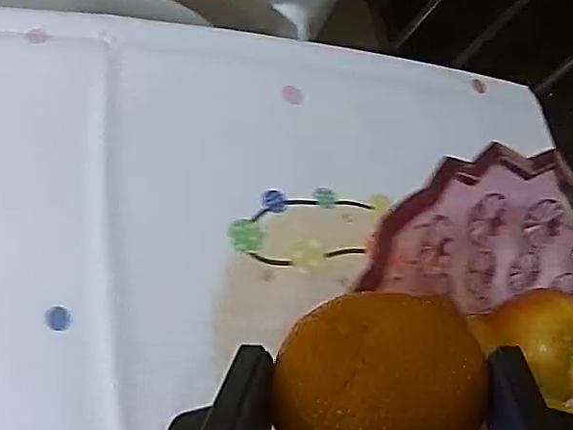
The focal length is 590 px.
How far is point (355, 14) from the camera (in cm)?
91.4
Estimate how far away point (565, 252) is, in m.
0.34
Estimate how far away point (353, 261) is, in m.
0.31
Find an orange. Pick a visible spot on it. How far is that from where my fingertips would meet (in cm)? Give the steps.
Where the fingertips would meet: pixel (370, 368), depth ≈ 13.1 cm
Orange: pixel (382, 375), depth ≈ 10.2 cm
Forward = object depth - fingertip depth = 10.2 - 13.1 = -2.9 cm
Right of the fingertips ≈ 0.2 cm
Down from the fingertips ≈ -0.6 cm
Straight-line distance = √(forward² + right² + down²) = √((-2.9)² + 0.2² + (-0.6)²) = 3.0 cm
